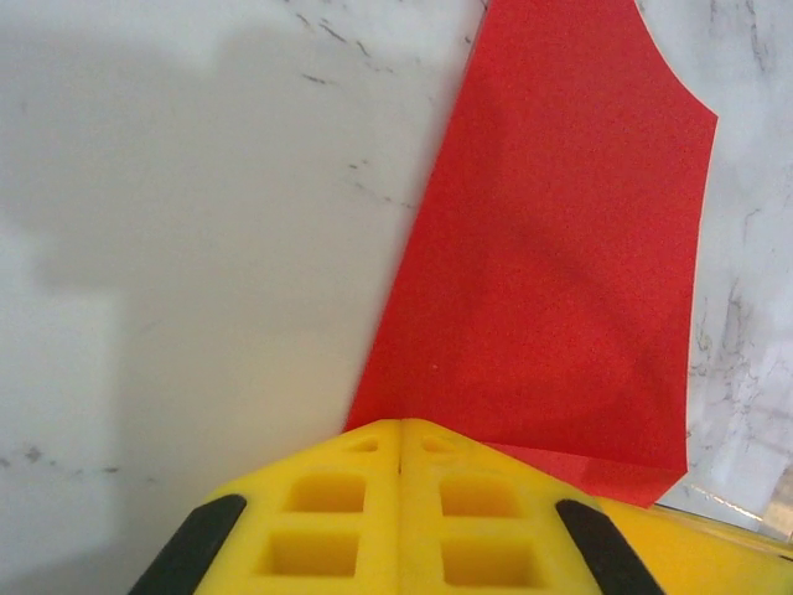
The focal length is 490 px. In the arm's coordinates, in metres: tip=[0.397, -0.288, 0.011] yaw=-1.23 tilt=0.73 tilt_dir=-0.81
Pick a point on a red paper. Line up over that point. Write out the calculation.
Red paper: pixel (533, 331)
Spot straight below the gripper: (399, 446)
Error right in the picture ~ 0.038 m
Error up in the picture ~ 0.017 m
Picture right, in the arm's axes = (cos(yaw), sin(yaw)) = (cos(-1.23), sin(-1.23)) = (0.334, -0.942)
Picture up, in the arm's axes = (-sin(yaw), cos(yaw)) = (0.942, 0.334)
Move = error right * picture right + error up * picture up = 0.038 * (0.334, -0.942) + 0.017 * (0.942, 0.334) = (0.029, -0.030) m
Goal = tip + move = (0.397, -0.288) + (0.029, -0.030) = (0.426, -0.318) m
Distance to move = sqrt(0.029**2 + (-0.030)**2) = 0.042 m
Lined up already (within 0.02 m)? 0.042 >= 0.02, so no
